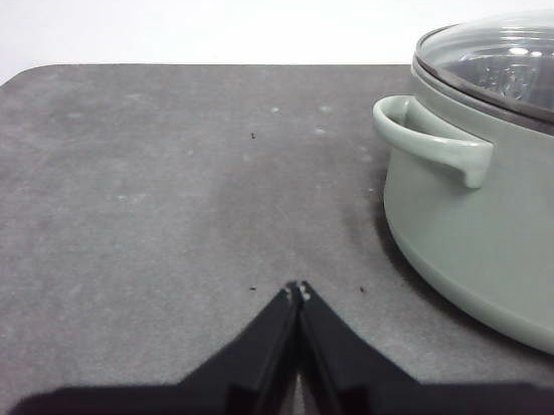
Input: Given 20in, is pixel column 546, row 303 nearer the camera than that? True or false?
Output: True.
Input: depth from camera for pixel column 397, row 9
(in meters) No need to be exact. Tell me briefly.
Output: The range from the camera to pixel column 397, row 9 is 0.72m.
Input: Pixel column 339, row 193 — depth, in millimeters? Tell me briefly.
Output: Along the camera's viewing axis, pixel column 339, row 193 is 409mm out.
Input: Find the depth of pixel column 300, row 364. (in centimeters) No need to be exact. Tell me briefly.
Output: Seen from the camera, pixel column 300, row 364 lies at a depth of 11cm.
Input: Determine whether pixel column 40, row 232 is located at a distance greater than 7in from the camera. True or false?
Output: True.
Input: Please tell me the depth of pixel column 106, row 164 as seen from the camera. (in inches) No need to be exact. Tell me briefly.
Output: Pixel column 106, row 164 has a depth from the camera of 18in.
